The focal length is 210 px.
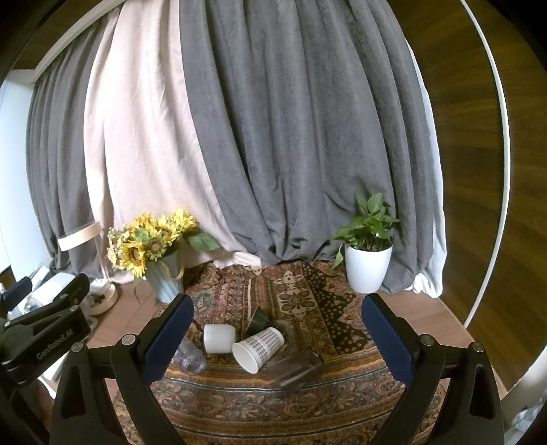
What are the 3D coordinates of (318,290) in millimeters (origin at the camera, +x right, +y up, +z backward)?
(127, -167, -614)

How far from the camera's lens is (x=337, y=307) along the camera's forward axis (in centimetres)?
52.6

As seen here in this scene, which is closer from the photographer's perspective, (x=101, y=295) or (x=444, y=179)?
(x=444, y=179)

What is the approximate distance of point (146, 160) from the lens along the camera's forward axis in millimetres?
552

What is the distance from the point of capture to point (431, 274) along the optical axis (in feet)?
1.656

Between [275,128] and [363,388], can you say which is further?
[275,128]

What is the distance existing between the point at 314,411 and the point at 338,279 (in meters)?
0.441

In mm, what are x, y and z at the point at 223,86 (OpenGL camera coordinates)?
(-145, 410, -463)

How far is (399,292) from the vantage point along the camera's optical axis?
1.775 ft

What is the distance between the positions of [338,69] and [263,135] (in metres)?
0.285

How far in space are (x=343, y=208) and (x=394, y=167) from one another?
0.757ft

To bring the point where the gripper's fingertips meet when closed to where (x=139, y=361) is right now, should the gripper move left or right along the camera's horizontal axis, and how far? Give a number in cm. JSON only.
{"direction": "left", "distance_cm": 5.2}

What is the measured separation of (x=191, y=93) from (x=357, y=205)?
2.076ft

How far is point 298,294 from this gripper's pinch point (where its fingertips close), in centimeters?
49.7

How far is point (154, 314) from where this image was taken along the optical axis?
20.76 inches

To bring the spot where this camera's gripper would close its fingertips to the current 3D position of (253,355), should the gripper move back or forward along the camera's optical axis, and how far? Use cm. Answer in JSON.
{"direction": "forward", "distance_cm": 20.9}

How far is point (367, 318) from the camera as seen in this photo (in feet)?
0.327

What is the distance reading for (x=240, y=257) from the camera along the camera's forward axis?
28.90 inches

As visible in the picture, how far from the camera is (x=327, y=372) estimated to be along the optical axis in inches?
13.45

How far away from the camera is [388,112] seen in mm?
399

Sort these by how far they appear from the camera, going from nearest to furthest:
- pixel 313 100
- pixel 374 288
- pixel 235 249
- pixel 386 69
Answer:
pixel 386 69
pixel 313 100
pixel 374 288
pixel 235 249

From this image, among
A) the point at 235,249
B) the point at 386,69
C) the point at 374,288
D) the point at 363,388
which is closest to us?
the point at 363,388

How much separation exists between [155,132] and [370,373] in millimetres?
834

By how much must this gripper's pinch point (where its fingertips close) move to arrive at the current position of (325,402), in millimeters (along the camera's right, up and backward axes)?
(86, -259, -149)

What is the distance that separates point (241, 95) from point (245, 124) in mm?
85

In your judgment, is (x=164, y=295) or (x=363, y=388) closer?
(x=363, y=388)

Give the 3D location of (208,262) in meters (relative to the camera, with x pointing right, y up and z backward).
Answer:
(-0.245, -0.099, -0.725)
